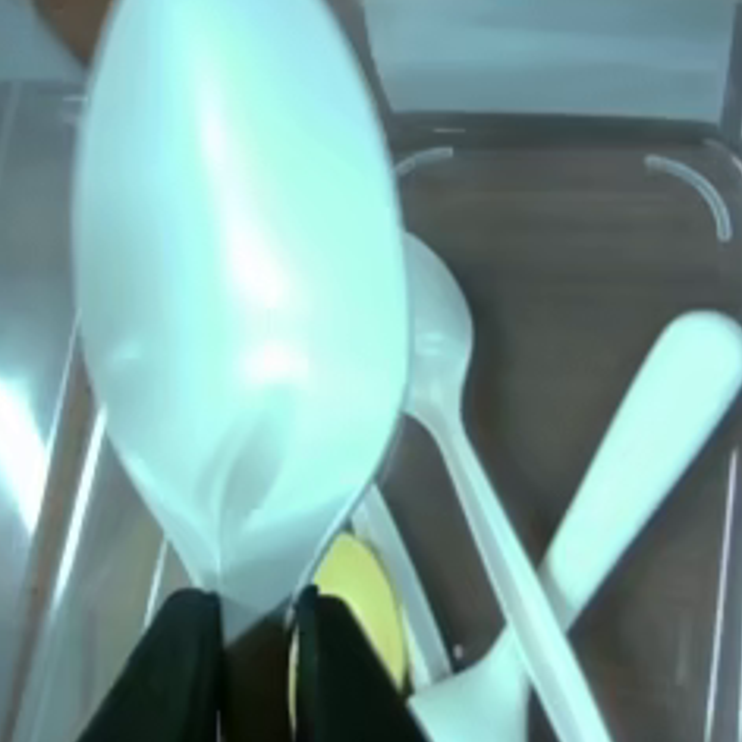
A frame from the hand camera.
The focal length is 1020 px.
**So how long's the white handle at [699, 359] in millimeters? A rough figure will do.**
83 mm

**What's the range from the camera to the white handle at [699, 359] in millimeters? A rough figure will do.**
251 mm

